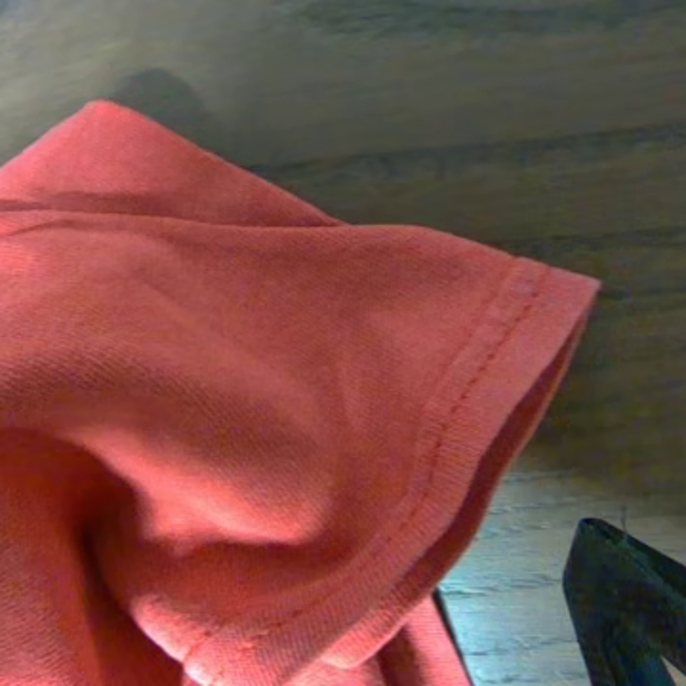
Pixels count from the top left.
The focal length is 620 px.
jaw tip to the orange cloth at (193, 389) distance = 2.9 cm
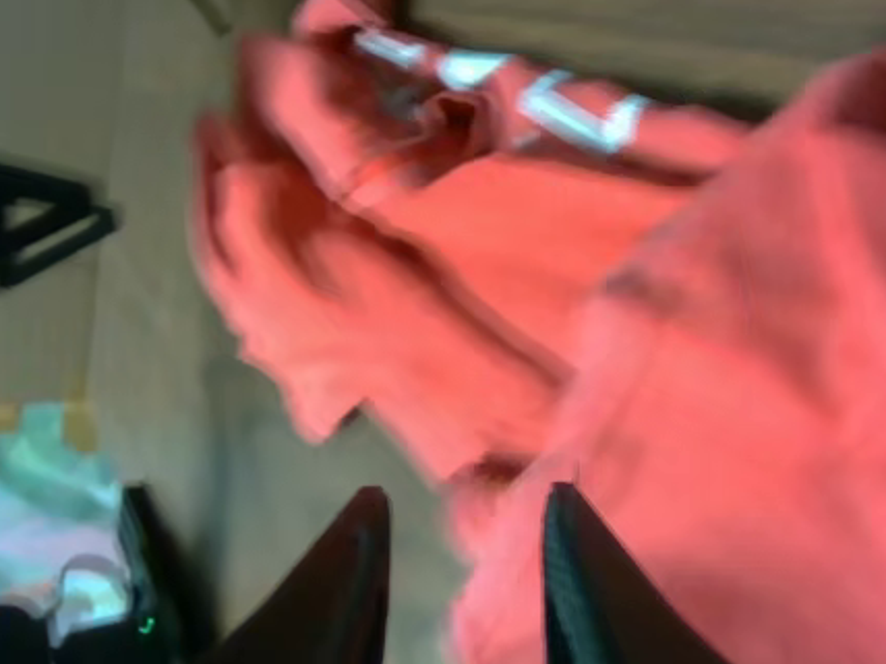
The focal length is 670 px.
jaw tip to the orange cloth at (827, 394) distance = 9.4 cm
